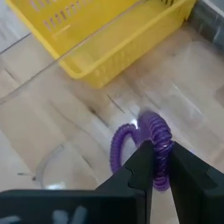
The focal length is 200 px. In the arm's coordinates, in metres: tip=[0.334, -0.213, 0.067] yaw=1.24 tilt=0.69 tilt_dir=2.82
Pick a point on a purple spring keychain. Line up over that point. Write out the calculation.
Purple spring keychain: pixel (128, 146)
Spot straight below the gripper: (152, 162)
Gap right in the image ≈ -0.022 m
Gap up in the image ≈ 0.014 m
Image right, in the arm's axes = (cos(yaw), sin(yaw)) = (cos(1.24), sin(1.24)) = (0.325, 0.946)
Image up, in the arm's axes = (-sin(yaw), cos(yaw)) = (-0.946, 0.325)
Move = gap right × image right + gap up × image up = -0.022 × (0.325, 0.946) + 0.014 × (-0.946, 0.325) = (-0.020, -0.016) m
New position = tip + move = (0.334, -0.213) + (-0.020, -0.016) = (0.314, -0.229) m
Distance to move = √((-0.020)² + (-0.016)²) = 0.026 m
Lined up before the move (within 0.02 m)? 0.026 ≥ 0.02, so no
